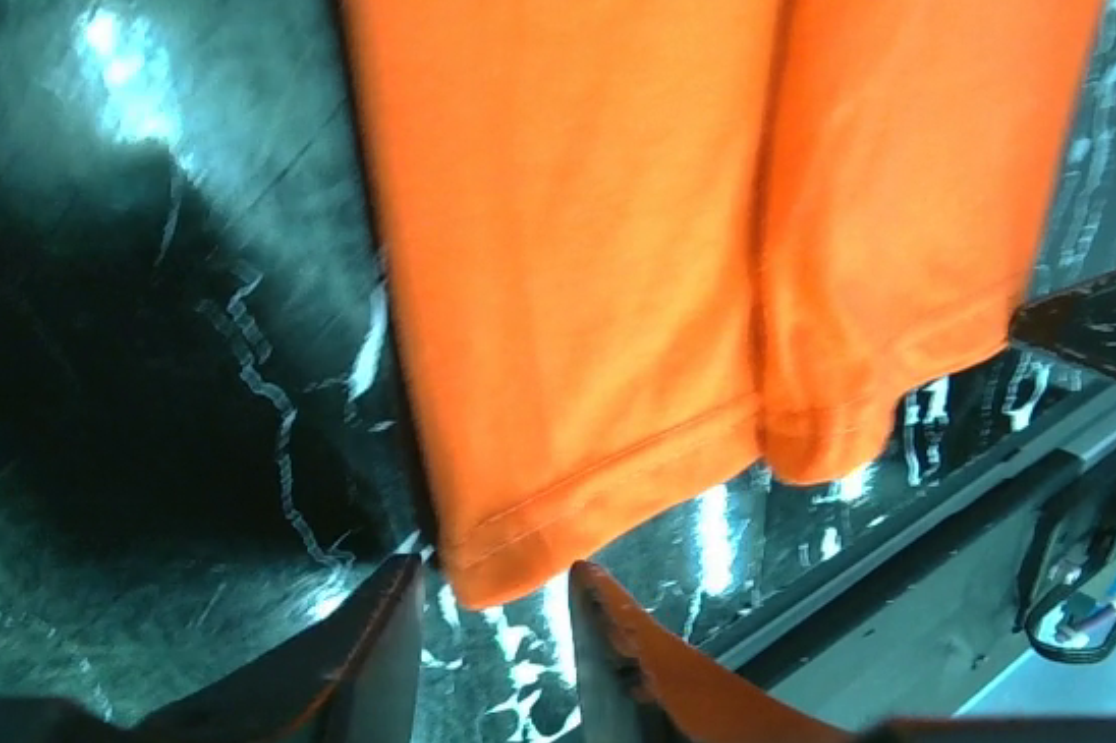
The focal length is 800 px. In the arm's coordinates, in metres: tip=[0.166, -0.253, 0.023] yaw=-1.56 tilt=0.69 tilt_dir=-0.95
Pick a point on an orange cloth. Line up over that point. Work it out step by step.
Orange cloth: pixel (695, 216)
Where the gripper would land: (469, 556)
Offset right in the image ≈ 0.052 m
Offset up in the image ≈ 0.060 m
Image right, in the arm's axes = (cos(yaw), sin(yaw)) = (cos(-1.56), sin(-1.56)) = (0.011, -1.000)
Image up, in the arm's axes = (-sin(yaw), cos(yaw)) = (1.000, 0.011)
Move = offset right × image right + offset up × image up = 0.052 × (0.011, -1.000) + 0.060 × (1.000, 0.011) = (0.061, -0.051) m
New position = tip + move = (0.166, -0.253) + (0.061, -0.051) = (0.227, -0.304) m
Distance to move = √(0.061² + (-0.051)²) = 0.080 m
Lined up to begin with (within 0.02 m)? 0.080 ≥ 0.02, so no
